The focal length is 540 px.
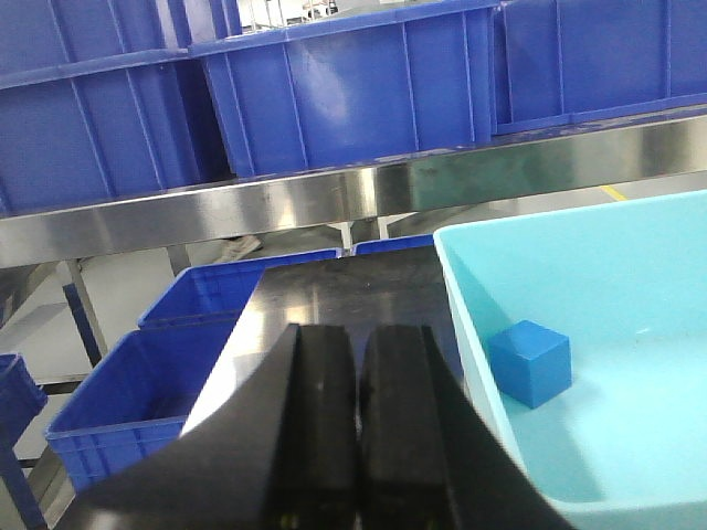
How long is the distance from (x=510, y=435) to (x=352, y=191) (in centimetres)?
43.0

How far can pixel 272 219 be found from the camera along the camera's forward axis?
614mm

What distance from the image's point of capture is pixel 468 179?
22.97 inches

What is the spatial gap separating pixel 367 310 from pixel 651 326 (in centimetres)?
22.3

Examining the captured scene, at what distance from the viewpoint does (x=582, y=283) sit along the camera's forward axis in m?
0.370

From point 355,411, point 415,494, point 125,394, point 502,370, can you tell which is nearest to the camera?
point 415,494

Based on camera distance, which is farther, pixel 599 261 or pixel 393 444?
pixel 599 261

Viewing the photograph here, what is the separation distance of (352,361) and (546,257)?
0.964 feet

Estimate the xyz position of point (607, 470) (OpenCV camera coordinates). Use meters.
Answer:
(0.133, 0.117, 0.276)

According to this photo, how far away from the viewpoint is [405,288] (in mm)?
525

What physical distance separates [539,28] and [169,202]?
1.664 ft

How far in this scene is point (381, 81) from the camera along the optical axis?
24.80 inches

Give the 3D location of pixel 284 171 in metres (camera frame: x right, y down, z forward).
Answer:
(-0.070, -0.083, 0.668)

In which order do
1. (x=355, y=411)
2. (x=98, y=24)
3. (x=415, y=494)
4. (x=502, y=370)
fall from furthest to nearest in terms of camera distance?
(x=98, y=24) → (x=502, y=370) → (x=355, y=411) → (x=415, y=494)

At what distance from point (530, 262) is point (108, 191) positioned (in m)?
0.504

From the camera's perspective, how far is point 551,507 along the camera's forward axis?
72 mm

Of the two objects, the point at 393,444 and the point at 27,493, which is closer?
the point at 393,444

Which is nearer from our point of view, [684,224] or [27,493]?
[684,224]

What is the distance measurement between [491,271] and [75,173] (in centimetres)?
52.2

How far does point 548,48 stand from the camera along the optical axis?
0.706 meters

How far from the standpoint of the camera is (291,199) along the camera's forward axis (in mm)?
605

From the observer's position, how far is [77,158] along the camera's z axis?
0.655m

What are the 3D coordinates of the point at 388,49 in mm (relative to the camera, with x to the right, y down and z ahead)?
(52, -215, 617)
